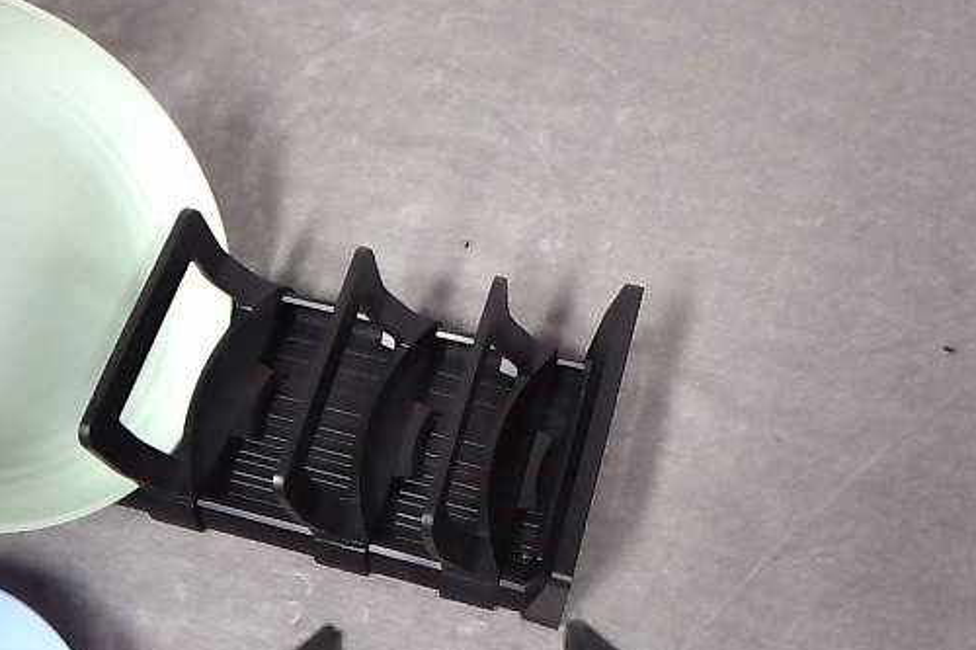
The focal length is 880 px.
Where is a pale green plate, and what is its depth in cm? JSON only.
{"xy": [6, 180], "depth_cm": 35.5}
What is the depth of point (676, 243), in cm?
42.4
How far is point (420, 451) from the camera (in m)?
0.377
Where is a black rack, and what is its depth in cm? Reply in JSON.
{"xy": [362, 436], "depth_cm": 35.6}
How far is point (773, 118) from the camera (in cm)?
44.8
